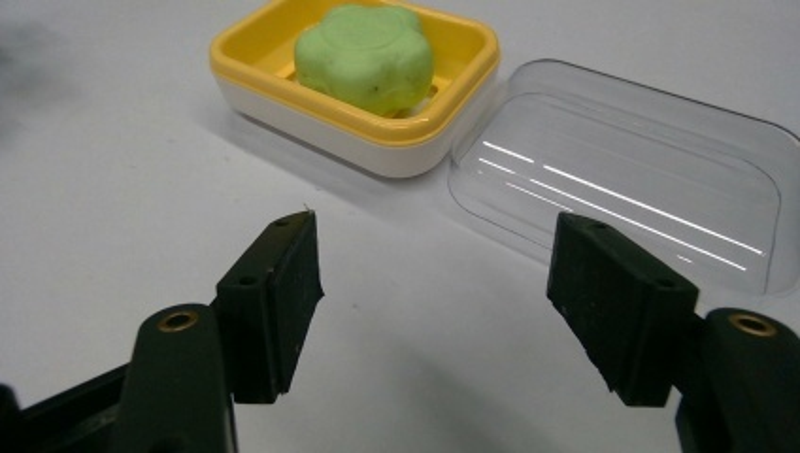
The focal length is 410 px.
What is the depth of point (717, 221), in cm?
17.1
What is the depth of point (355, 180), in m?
0.19
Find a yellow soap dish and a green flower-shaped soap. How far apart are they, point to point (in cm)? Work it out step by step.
Yellow soap dish: pixel (397, 142), depth ≈ 16.5 cm
Green flower-shaped soap: pixel (365, 57), depth ≈ 17.5 cm
Gap across the image ≈ 4.1 cm
Depth gap = 17.5 − 16.5 = 1.0 cm
Total distance = √(gap across the image² + depth gap²) = √(4.1² + 1.0²) = 4.2 cm
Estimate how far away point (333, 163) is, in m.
0.20
